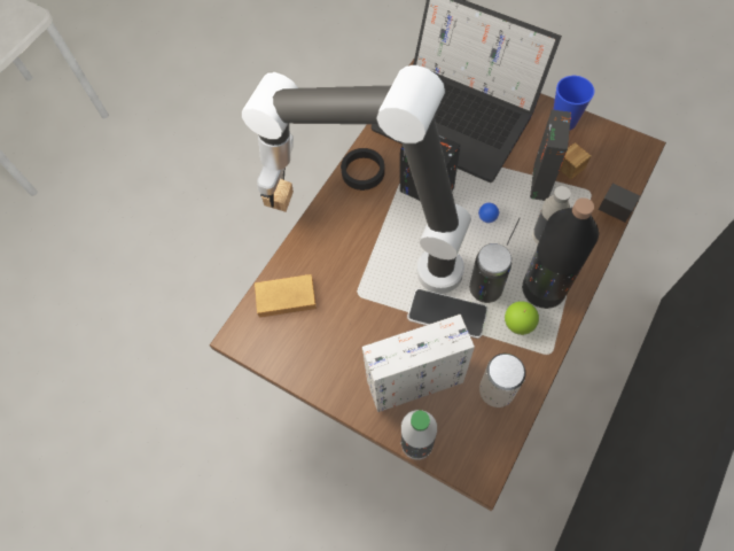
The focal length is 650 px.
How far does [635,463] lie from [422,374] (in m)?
0.551

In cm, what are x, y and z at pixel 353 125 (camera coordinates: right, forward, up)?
(-4.7, 229.8, 53.1)

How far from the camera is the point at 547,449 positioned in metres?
1.783

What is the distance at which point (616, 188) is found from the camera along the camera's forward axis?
133.9cm

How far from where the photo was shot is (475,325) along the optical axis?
1262 millimetres

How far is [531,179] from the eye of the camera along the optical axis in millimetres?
1412

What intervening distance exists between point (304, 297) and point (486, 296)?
1.175 feet

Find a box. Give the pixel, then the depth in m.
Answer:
[418,363], 1.032 m

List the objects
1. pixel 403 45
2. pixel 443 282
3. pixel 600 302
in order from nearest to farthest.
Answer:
1. pixel 443 282
2. pixel 600 302
3. pixel 403 45

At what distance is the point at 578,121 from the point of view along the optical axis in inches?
57.02

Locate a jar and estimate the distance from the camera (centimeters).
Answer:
[490,272], 117.1 centimeters

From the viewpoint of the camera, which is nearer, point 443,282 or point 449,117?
point 443,282

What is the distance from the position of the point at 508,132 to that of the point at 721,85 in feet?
4.334

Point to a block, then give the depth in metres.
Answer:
(618, 202), 1.325 metres

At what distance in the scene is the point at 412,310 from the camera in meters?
1.281

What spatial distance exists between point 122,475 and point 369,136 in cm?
115.9

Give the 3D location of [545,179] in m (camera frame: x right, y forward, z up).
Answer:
(0.363, 1.320, 0.195)

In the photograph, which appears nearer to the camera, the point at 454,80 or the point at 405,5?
the point at 454,80

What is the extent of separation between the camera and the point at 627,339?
191.1 centimetres

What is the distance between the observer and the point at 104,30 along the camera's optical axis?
255.6cm
